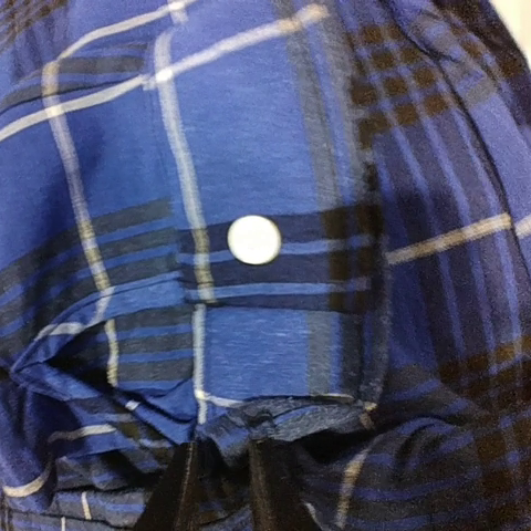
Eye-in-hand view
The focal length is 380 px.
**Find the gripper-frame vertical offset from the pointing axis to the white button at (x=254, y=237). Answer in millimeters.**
up 51 mm

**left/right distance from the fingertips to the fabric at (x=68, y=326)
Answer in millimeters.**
left 49 mm

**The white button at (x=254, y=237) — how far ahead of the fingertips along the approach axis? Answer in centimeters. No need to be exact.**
3 cm

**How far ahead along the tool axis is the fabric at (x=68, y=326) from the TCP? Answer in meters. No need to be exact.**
0.03 m

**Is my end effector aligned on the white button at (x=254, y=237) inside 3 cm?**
no

